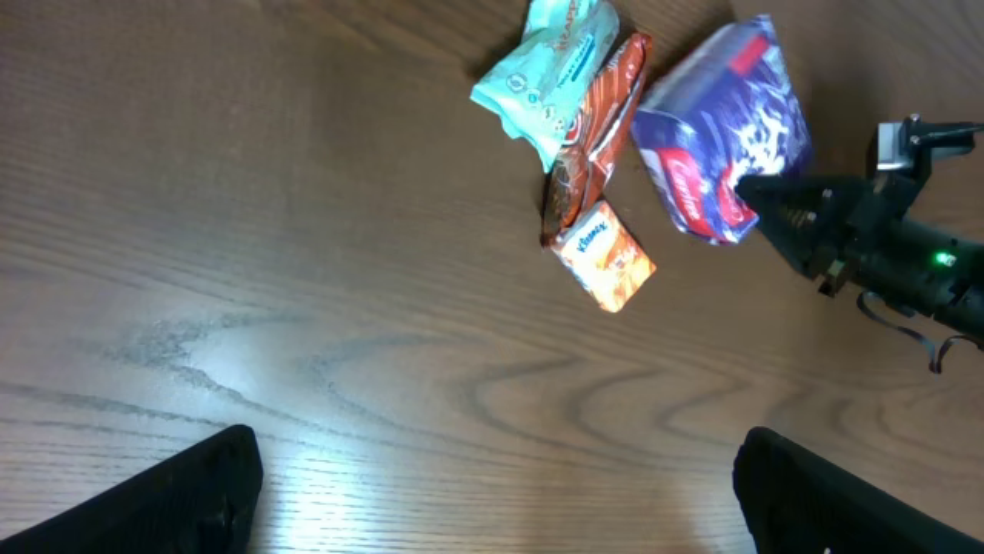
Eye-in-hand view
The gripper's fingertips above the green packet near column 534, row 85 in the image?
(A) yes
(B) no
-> (B)
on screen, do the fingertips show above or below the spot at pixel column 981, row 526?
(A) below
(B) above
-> (B)
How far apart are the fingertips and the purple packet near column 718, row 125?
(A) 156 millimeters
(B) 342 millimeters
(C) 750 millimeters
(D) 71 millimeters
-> (B)
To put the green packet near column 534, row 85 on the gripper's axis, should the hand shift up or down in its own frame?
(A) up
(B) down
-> (A)
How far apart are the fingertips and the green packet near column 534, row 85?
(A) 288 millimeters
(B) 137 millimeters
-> (A)
